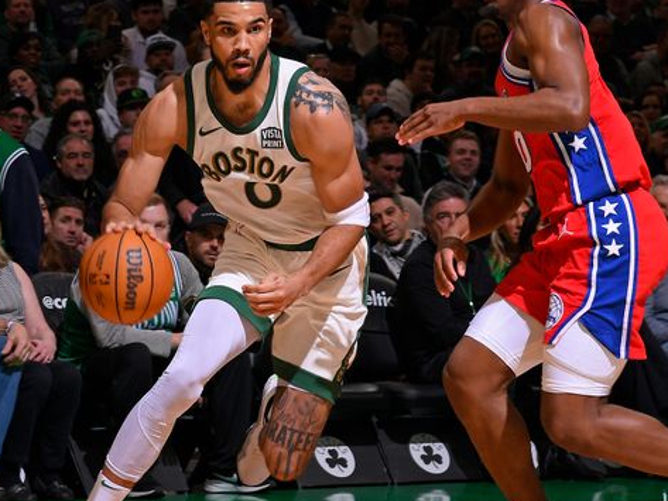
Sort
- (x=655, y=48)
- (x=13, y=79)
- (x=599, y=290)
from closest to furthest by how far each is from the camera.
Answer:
(x=599, y=290) → (x=13, y=79) → (x=655, y=48)

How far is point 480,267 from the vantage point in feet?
31.4

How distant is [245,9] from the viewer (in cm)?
520

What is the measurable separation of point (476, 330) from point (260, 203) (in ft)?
2.68

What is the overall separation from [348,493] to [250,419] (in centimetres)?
62

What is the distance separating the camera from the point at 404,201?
1041 cm

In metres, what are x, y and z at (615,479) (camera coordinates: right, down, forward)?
(1.57, 1.28, 9.38)

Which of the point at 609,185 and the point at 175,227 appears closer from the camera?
the point at 609,185

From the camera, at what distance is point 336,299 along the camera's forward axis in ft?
18.2

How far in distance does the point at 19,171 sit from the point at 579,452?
450 centimetres

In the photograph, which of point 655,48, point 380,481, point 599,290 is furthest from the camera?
point 655,48

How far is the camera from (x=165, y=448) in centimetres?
846

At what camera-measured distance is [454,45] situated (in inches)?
524

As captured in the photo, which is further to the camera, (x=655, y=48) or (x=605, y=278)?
(x=655, y=48)

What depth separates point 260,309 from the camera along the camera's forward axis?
4.96 meters

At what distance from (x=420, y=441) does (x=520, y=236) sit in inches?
52.6

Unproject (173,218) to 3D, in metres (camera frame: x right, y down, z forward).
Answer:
(-0.97, -0.20, 9.92)

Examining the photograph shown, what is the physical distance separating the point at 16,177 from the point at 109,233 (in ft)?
12.5

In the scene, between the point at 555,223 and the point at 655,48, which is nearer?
the point at 555,223

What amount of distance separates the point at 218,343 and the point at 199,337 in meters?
0.06

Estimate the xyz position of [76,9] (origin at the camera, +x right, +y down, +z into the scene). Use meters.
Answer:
(-2.01, -1.89, 12.86)

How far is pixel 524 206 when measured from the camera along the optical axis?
32.5 ft

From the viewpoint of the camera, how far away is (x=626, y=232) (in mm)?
5094
